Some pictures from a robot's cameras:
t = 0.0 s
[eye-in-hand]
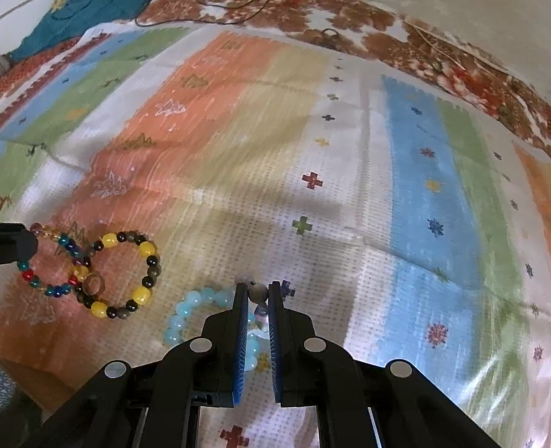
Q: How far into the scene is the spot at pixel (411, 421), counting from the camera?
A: Depth: 47 millimetres.
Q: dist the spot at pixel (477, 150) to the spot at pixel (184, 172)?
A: About 456 millimetres apart.
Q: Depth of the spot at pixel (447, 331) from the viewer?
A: The camera is 197 millimetres from the spot at pixel (447, 331).
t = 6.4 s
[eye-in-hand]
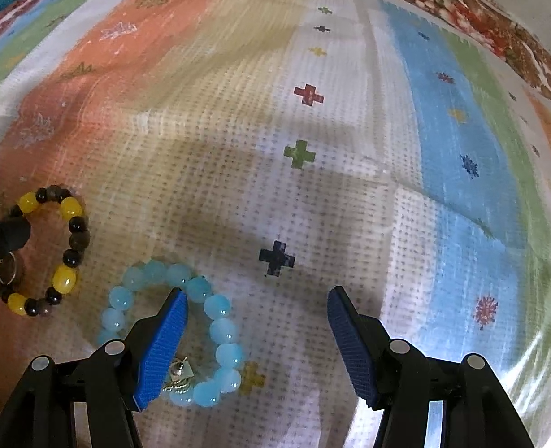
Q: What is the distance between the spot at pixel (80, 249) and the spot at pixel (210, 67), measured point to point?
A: Close to 148 millimetres.
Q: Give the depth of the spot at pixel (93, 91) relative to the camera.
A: Estimated at 152 millimetres.
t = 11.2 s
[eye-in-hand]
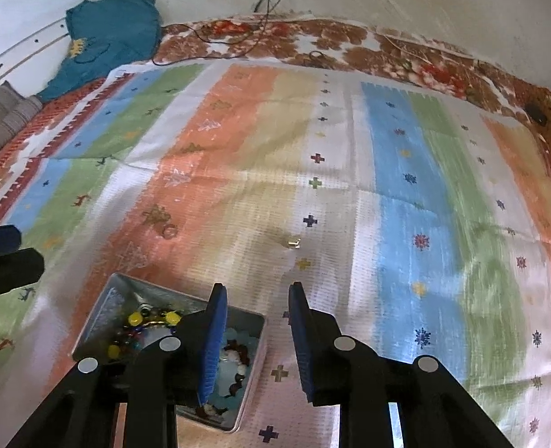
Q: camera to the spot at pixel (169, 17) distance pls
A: Around 821 millimetres.
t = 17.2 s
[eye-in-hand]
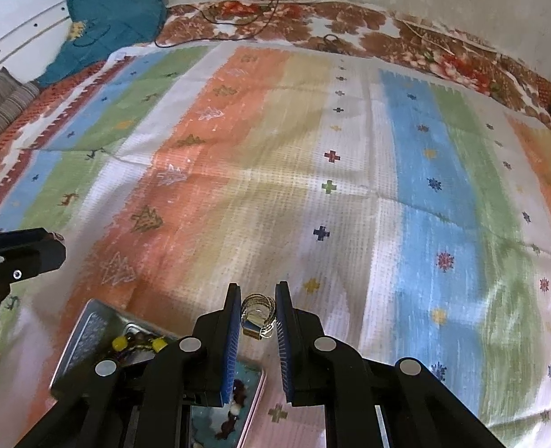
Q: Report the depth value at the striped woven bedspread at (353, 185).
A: The camera is 302 millimetres from the striped woven bedspread at (353, 185).
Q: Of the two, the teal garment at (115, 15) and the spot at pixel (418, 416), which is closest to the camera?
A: That would be the spot at pixel (418, 416).
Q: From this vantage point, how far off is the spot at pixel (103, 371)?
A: Its depth is about 59 millimetres.
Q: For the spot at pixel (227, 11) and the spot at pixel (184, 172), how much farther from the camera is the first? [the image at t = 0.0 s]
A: Just about 271 millimetres.
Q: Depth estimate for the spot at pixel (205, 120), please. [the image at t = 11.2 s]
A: The camera is 456 millimetres from the spot at pixel (205, 120).
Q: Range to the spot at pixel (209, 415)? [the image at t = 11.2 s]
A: 189 millimetres from the camera.
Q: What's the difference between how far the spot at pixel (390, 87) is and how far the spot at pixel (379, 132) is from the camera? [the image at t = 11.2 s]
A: It's 133 millimetres deeper.
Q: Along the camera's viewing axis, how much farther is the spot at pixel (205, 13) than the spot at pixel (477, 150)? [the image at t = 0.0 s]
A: by 153 millimetres
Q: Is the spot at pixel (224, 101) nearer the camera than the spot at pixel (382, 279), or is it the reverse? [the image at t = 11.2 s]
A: The spot at pixel (382, 279) is closest.
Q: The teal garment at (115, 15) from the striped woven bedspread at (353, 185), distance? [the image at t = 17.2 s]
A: Somewhere around 933 millimetres.
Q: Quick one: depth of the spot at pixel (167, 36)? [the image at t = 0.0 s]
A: It's 428 millimetres away.
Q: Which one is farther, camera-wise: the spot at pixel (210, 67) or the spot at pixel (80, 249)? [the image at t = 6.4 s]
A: Farther: the spot at pixel (210, 67)
